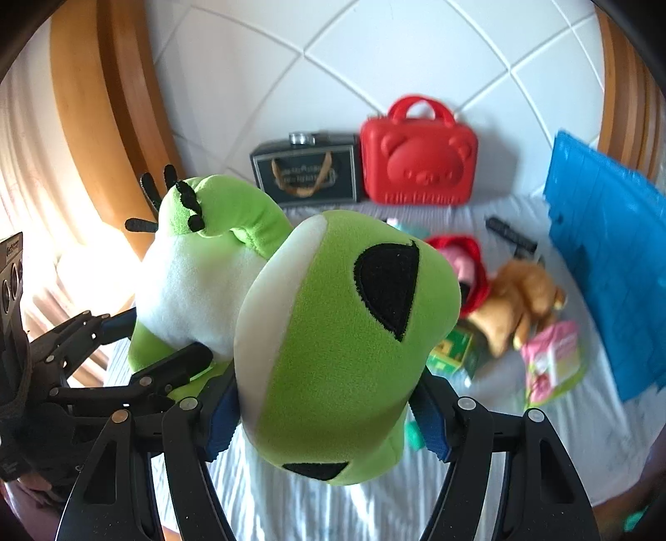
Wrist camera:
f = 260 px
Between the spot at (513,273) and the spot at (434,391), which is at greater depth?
spot at (513,273)

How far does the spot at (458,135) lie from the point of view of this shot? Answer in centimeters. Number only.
47.2

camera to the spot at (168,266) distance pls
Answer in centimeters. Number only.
13.1

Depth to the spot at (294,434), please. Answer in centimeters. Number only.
8.5

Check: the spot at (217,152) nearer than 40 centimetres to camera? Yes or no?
no

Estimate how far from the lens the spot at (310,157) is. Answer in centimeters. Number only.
58.6

